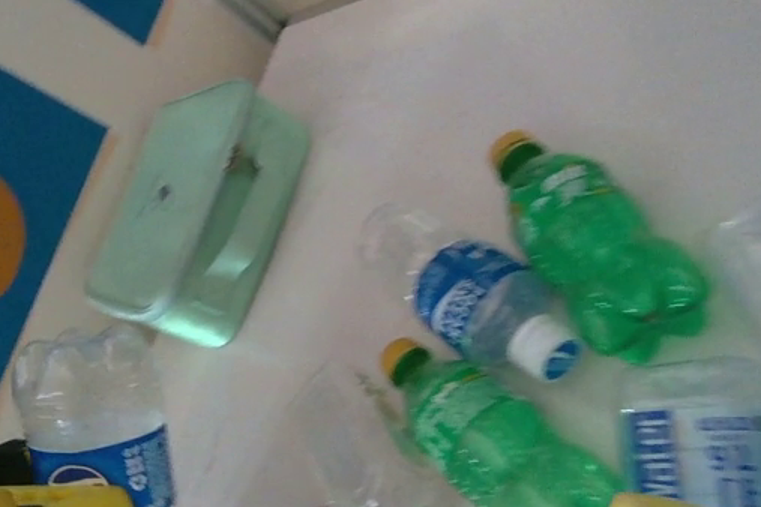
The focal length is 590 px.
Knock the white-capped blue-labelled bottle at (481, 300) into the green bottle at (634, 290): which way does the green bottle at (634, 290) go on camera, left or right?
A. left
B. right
B
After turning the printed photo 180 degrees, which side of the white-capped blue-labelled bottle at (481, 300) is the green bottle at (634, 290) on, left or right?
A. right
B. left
B
